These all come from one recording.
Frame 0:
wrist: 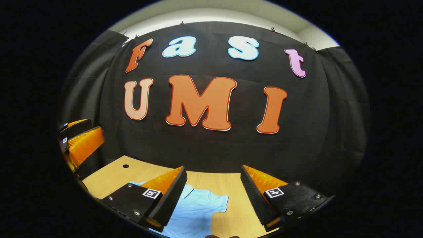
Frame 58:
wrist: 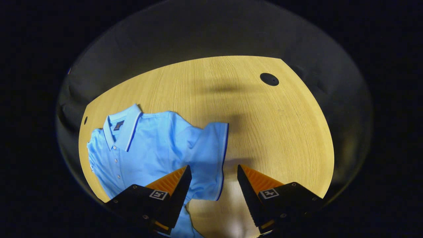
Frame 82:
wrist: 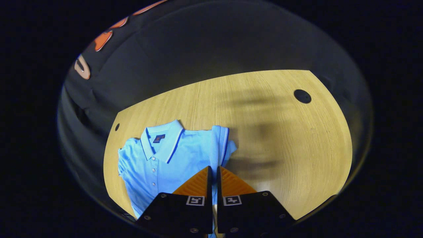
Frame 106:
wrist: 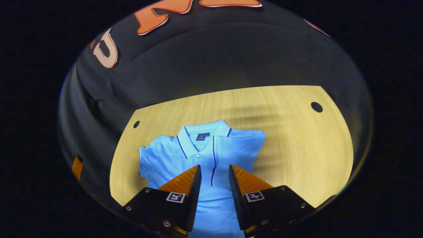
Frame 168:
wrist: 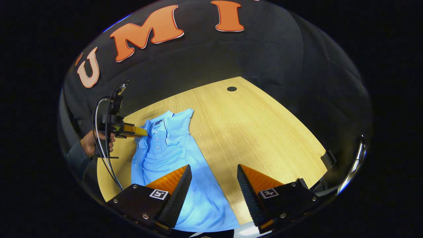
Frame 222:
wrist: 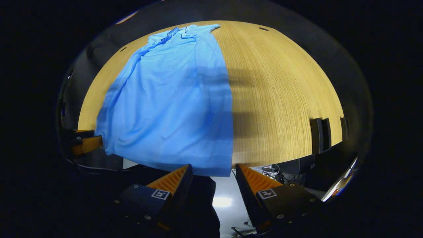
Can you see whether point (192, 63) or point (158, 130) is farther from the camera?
point (192, 63)

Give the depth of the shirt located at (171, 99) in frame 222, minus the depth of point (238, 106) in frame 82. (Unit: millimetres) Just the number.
-93

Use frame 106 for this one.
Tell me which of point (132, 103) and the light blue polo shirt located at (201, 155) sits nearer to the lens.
light blue polo shirt located at (201, 155)

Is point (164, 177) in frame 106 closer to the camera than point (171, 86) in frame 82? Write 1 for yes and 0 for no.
1

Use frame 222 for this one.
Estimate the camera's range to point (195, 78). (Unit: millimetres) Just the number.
158

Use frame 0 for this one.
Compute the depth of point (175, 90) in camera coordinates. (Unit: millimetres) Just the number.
516

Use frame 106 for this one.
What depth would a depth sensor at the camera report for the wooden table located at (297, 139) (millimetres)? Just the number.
209

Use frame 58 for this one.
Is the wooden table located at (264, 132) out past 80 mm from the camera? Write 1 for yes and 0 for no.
1

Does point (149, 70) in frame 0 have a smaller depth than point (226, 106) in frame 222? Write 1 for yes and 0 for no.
0

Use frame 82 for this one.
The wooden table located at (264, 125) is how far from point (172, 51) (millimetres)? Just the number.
298

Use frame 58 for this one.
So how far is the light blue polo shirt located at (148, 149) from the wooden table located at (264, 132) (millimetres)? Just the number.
207

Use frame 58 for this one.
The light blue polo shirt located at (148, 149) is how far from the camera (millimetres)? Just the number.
163

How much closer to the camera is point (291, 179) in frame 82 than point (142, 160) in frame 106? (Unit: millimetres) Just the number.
185

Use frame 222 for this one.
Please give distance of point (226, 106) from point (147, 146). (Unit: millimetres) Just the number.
134

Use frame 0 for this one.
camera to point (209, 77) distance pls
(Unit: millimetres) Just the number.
509

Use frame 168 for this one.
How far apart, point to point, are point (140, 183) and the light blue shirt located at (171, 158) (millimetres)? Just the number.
153

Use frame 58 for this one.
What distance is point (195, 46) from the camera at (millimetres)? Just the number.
221

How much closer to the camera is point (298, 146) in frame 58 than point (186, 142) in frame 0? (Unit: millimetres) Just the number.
427

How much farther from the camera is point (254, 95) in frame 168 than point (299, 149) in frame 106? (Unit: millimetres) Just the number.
268

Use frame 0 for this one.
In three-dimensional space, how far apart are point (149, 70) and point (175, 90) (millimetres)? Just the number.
271

